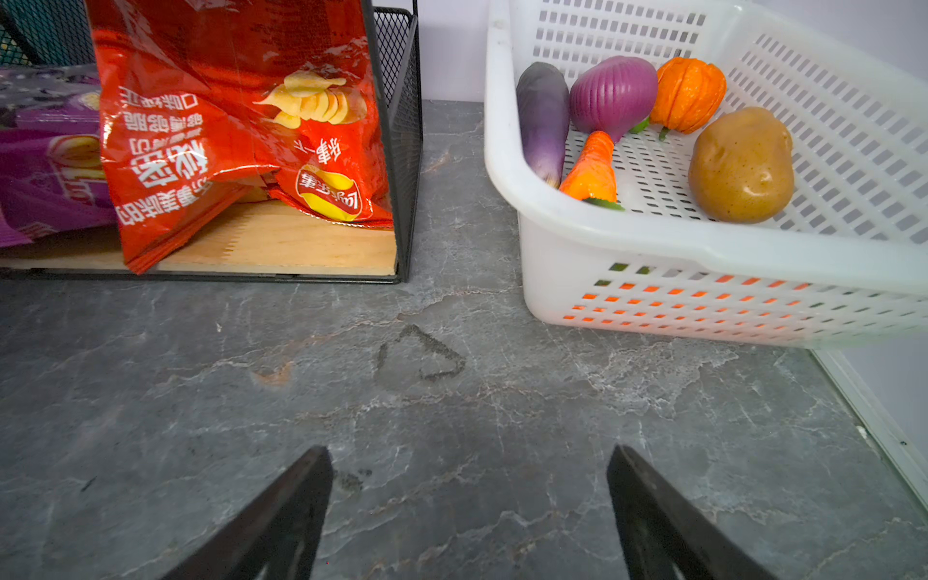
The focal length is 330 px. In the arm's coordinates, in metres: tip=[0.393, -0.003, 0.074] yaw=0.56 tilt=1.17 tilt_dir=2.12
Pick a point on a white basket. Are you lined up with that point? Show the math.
White basket: at (817, 279)
Going straight down, the gripper lands at: (461, 502)
Error right in the image ≈ 0.101 m
Error up in the image ≈ 0.037 m
Image right, in the arm's axes = (cos(yaw), sin(yaw)) = (cos(0.56), sin(0.56)) = (0.847, 0.531)
Image up, in the arm's axes = (-sin(yaw), cos(yaw)) = (-0.531, 0.847)
Move = error right × image right + error up × image up = 0.101 × (0.847, 0.531) + 0.037 × (-0.531, 0.847) = (0.066, 0.085) m
Target = tip + move = (0.393, -0.003) + (0.066, 0.085) = (0.459, 0.082) m
Length of the move = √(0.066² + 0.085²) = 0.108 m
Lined up (within 0.02 m)? 0.108 ≥ 0.02, so no
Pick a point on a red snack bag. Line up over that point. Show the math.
Red snack bag: at (236, 95)
Going straight down, the gripper lands at: (461, 502)
Error right in the image ≈ -0.140 m
Error up in the image ≈ 0.185 m
Image right, in the arm's axes = (cos(yaw), sin(yaw)) = (cos(0.56), sin(0.56)) = (0.847, 0.531)
Image up, in the arm's axes = (-sin(yaw), cos(yaw)) = (-0.531, 0.847)
Move = error right × image right + error up × image up = -0.140 × (0.847, 0.531) + 0.185 × (-0.531, 0.847) = (-0.217, 0.082) m
Target = tip + move = (0.393, -0.003) + (-0.217, 0.082) = (0.176, 0.079) m
Length of the move = √((-0.217)² + 0.082²) = 0.232 m
Lined up before the move (within 0.02 m)? 0.232 ≥ 0.02, so no
